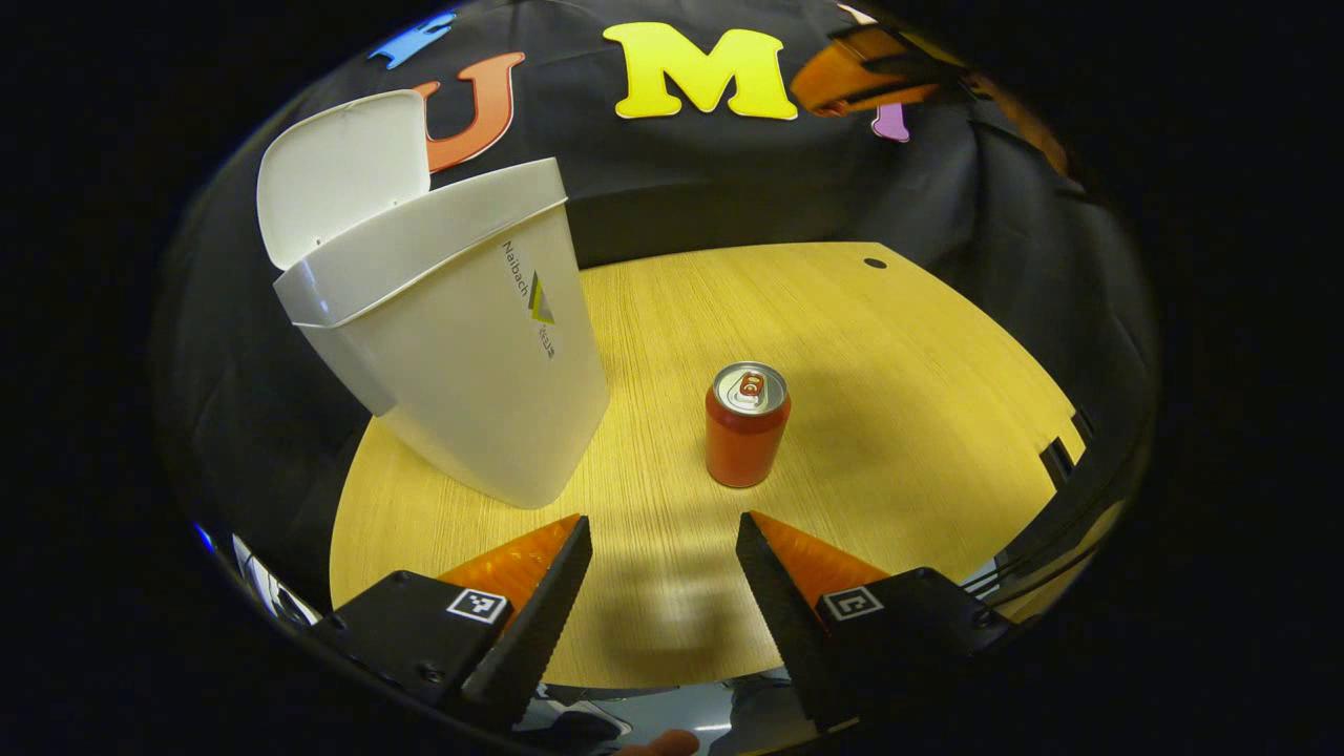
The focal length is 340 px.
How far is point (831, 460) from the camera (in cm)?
28.8
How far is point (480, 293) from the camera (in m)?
0.157
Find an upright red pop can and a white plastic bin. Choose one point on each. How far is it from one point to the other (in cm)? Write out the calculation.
Upright red pop can: at (747, 425), depth ≈ 21.1 cm
White plastic bin: at (463, 368), depth ≈ 16.1 cm
Gap in the image plane ≈ 16.9 cm
Depth gap = 21.1 - 16.1 = 5.0 cm
Distance = √(gap in the image plane² + depth gap²) = √(16.9² + 5.0²) = 17.6 cm
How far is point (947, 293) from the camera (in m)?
0.496
